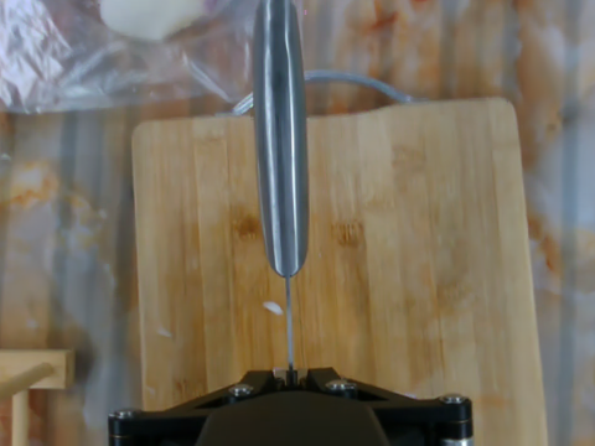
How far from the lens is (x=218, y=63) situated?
1.188ft

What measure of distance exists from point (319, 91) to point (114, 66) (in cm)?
13.2

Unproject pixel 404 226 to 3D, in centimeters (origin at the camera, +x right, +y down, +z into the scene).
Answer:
(6.5, 0.2, 34.1)

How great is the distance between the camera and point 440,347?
0.335m

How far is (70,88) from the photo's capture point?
1.186 ft

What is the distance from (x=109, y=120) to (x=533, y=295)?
28.7 centimetres

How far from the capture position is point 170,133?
0.348 meters

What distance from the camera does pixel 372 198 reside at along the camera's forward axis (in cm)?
34.3

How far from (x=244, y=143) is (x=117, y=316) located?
0.137 metres

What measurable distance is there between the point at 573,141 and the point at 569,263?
0.078 meters

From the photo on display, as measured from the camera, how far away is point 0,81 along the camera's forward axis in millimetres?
364

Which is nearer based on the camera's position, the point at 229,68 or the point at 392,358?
the point at 392,358

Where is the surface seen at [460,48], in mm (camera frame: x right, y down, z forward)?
(106, -113, 368)

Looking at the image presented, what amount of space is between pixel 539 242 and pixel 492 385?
0.096 meters

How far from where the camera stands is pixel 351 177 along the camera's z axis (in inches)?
13.54

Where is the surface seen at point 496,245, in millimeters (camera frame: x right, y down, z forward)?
(120, 14, 340)

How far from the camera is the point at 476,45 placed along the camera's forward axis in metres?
0.368

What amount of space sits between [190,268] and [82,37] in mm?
165

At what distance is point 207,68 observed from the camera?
1.187ft

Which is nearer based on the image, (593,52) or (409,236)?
(409,236)
